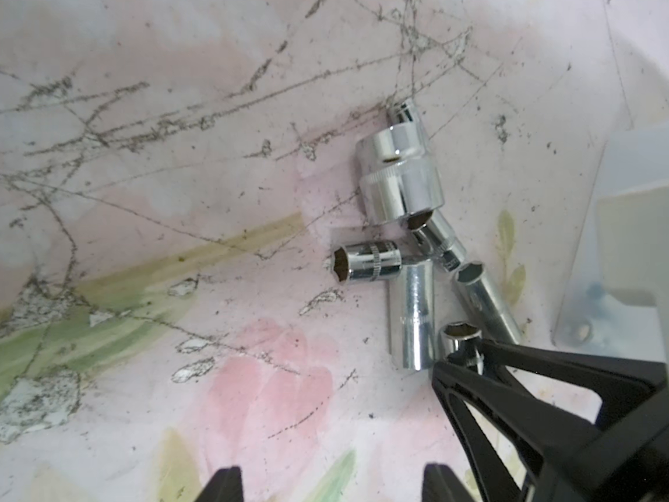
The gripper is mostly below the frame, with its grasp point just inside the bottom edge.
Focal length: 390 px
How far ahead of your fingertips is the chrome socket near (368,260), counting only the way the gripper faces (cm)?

8.1 cm

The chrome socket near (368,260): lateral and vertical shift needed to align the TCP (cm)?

1.5 cm to the right; 1.9 cm up

